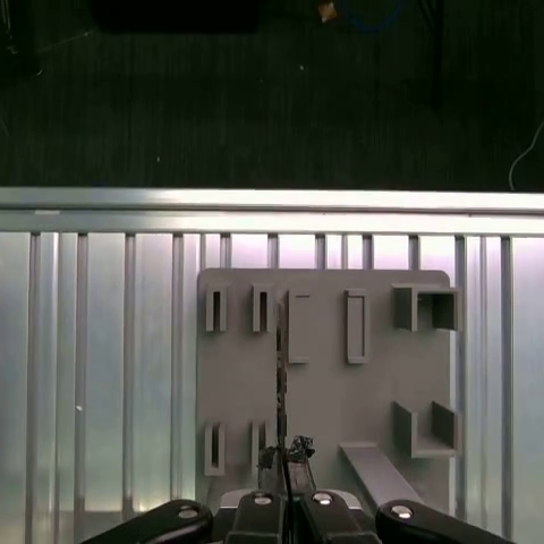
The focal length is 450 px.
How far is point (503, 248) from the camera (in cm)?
38.2
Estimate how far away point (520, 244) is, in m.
0.381
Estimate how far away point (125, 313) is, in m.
0.371
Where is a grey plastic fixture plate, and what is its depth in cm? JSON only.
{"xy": [366, 342], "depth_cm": 35.6}
